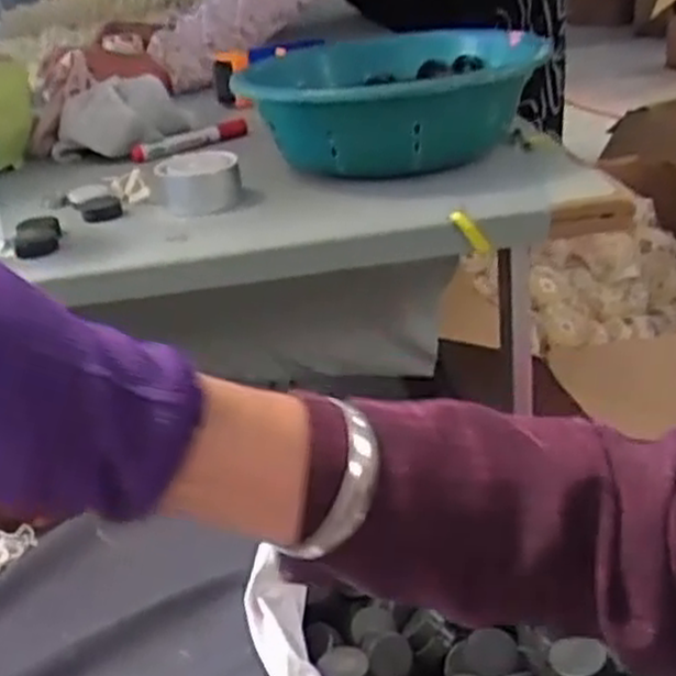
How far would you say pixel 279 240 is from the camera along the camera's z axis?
24.59 inches

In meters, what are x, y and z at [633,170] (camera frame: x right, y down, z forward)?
(0.537, -0.303, 1.642)

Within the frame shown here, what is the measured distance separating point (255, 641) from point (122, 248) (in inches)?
11.63

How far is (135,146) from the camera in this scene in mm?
876

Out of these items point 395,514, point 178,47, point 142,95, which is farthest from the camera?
point 178,47

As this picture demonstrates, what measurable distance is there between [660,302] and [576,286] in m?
0.13

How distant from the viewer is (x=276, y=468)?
0.30 m

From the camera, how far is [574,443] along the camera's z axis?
0.35 meters

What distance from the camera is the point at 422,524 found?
32.5 cm

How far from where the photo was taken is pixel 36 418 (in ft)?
0.86

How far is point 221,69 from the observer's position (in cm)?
106.9

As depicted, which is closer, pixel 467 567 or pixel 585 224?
pixel 467 567

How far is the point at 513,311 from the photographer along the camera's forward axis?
1089mm

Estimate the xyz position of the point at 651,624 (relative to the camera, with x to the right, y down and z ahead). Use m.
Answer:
(0.116, 0.107, 0.330)

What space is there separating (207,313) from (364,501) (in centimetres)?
37.0

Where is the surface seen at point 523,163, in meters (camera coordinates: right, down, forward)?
(0.153, -0.144, 0.739)

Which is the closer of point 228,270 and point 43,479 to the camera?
point 43,479

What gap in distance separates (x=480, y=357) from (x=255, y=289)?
55.7 cm

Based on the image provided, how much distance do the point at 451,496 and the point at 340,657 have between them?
10.47 inches

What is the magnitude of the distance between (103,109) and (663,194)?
1086 mm

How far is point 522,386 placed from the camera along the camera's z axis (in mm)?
1159

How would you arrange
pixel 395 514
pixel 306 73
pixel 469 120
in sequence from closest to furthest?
pixel 395 514
pixel 469 120
pixel 306 73

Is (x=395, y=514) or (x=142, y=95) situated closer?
(x=395, y=514)
